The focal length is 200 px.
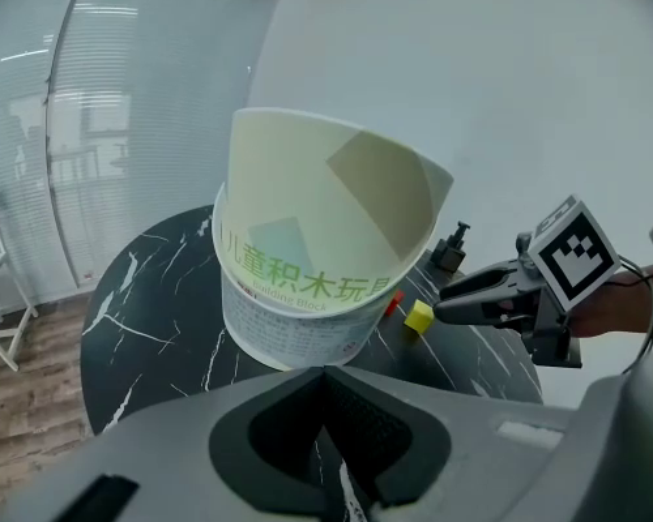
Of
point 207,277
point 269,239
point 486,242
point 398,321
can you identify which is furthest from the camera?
point 486,242

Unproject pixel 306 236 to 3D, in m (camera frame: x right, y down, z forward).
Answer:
(-0.010, -0.012, 0.098)

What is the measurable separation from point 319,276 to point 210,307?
161mm

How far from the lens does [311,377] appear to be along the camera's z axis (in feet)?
0.304

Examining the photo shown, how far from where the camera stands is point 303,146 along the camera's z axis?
7.9 cm

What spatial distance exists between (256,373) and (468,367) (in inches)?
10.51

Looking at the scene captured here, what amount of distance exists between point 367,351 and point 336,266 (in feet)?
0.481

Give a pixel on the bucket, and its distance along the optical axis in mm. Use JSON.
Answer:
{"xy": [314, 259], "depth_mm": 104}

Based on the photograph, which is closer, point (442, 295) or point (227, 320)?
point (227, 320)

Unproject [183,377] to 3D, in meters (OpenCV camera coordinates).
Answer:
(-0.117, 0.096, 0.125)

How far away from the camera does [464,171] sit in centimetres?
58.7

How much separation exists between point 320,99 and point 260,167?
114.7 centimetres

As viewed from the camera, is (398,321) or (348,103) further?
(348,103)

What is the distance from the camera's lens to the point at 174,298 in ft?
0.625

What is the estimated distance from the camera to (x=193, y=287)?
0.214 m

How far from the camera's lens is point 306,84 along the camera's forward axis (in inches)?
36.20

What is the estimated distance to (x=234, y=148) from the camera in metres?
0.100

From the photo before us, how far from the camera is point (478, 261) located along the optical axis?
0.611 metres
